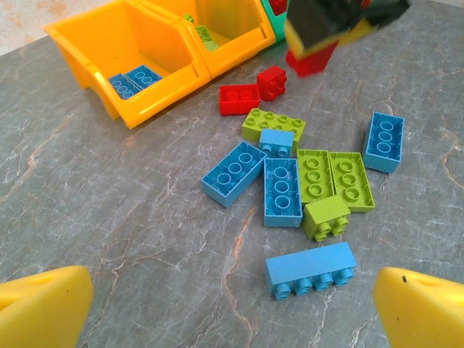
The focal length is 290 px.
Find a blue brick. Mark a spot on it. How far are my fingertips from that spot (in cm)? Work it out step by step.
Where the fingertips would meet: pixel (232, 280), depth ≈ 9.4 cm
Blue brick: pixel (226, 181), depth ≈ 27.6 cm
Ahead = object depth − fingertip depth = 27.6 − 9.4 = 18.2 cm
Right of the fingertips ≈ -0.3 cm
Down from the fingertips ≈ -2.8 cm
Total distance = √(ahead² + right² + down²) = √(18.2² + (-0.3)² + (-2.8)²) = 18.4 cm
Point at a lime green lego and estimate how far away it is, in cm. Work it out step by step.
Position in the image: (349, 170)
Edge pixels: (335, 186), (367, 177)
Span in pixels = √((367 − 335)² + (186 − 177)²) = 33 px
Actual span ≈ 3.1 cm
Distance = focal length × actual span ÷ span in pixels = 290 × 3.1 ÷ 33 = 27.2 cm
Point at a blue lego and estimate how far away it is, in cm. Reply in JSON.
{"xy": [382, 148], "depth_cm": 28.5}
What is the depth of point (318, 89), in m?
0.372
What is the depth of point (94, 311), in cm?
22.4
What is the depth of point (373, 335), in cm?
20.3
